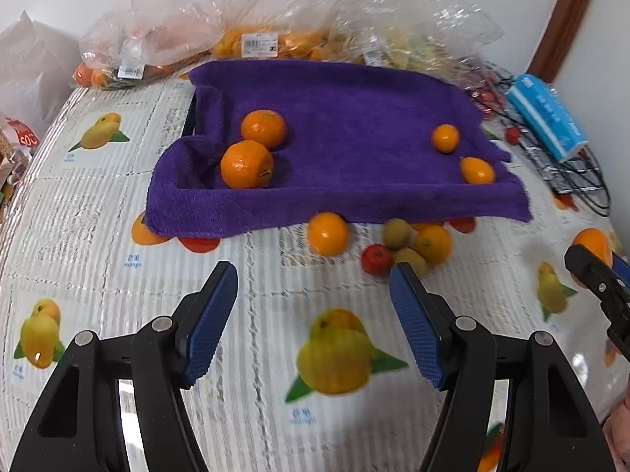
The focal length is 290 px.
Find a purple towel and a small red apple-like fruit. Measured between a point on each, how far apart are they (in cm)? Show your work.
Purple towel: pixel (358, 156), depth ≈ 28.6 cm
Small red apple-like fruit: pixel (377, 260), depth ≈ 20.5 cm
Gap in the image plane ≈ 8.6 cm
Depth gap = 28.6 - 20.5 = 8.1 cm
Total distance = √(gap in the image plane² + depth gap²) = √(8.6² + 8.1²) = 11.8 cm
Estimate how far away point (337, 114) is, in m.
0.324
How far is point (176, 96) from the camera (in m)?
0.318
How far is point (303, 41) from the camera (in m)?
0.366
